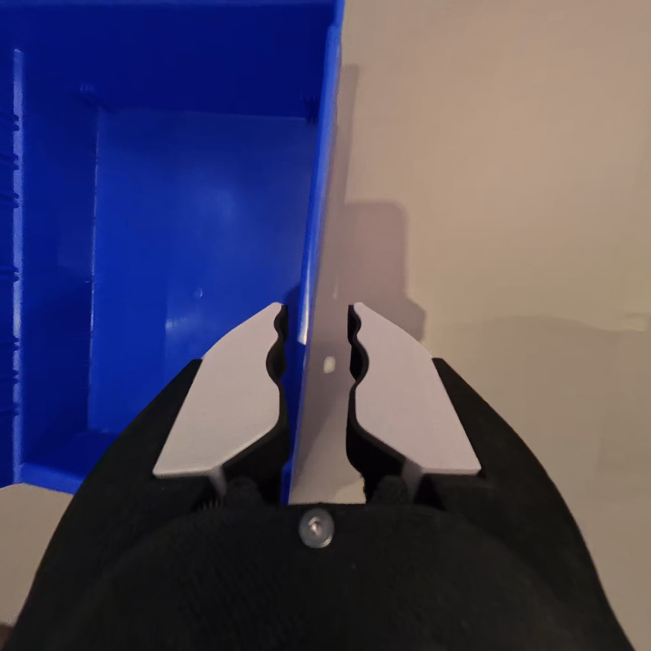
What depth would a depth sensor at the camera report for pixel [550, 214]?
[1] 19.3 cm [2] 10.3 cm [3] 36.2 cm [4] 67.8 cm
1
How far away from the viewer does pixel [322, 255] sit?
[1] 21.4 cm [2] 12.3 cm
1
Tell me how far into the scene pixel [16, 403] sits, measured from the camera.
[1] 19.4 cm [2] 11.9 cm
1
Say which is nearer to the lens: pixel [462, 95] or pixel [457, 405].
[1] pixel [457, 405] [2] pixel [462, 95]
1
